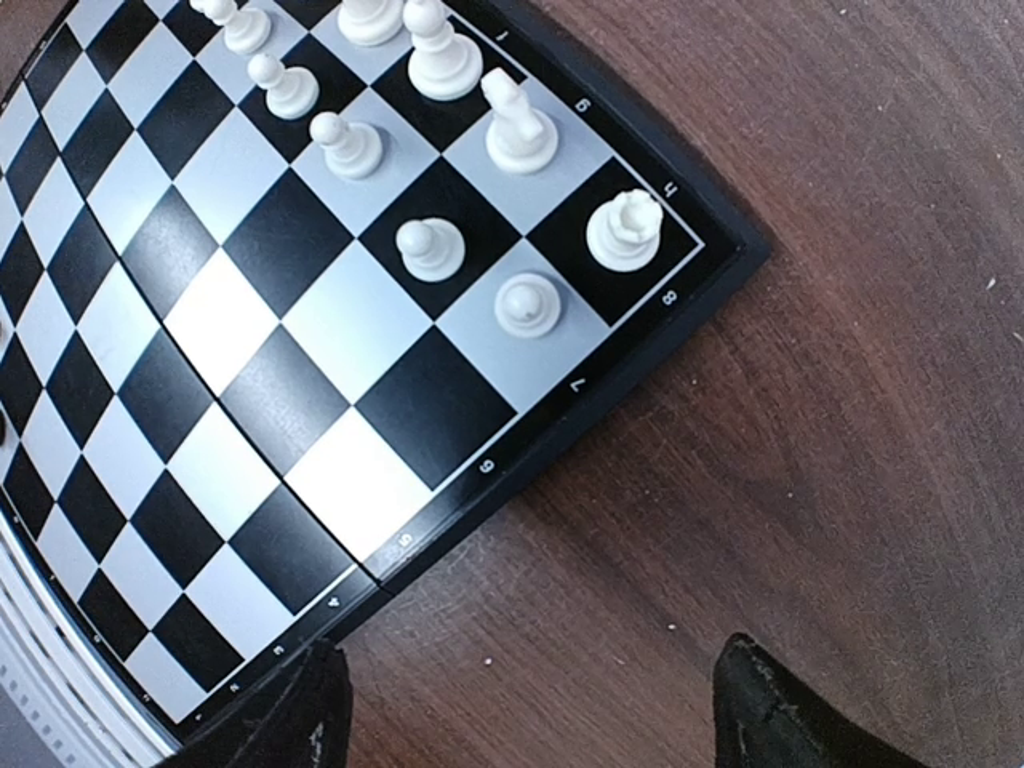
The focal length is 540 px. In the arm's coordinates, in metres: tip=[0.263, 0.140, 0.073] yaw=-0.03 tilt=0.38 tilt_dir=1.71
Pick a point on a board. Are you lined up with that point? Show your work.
Board: at (261, 423)
Going straight down, the gripper lands at: (543, 554)
Error right in the image: about -0.078 m
Error up in the image: about 0.042 m
Image right, in the arm's axes = (cos(yaw), sin(yaw)) = (cos(-0.03), sin(-0.03)) = (1.000, -0.030)
Image up, in the arm's axes = (-sin(yaw), cos(yaw)) = (0.030, 1.000)
Move = error right * image right + error up * image up = -0.078 * (1.000, -0.030) + 0.042 * (0.030, 1.000) = (-0.077, 0.044) m
Goal = tip + move = (0.263, 0.140) + (-0.077, 0.044) = (0.186, 0.184) m
Distance to move = sqrt((-0.077)^2 + 0.044^2) = 0.089 m
Lined up (within 0.02 m)? 0.089 >= 0.02, so no
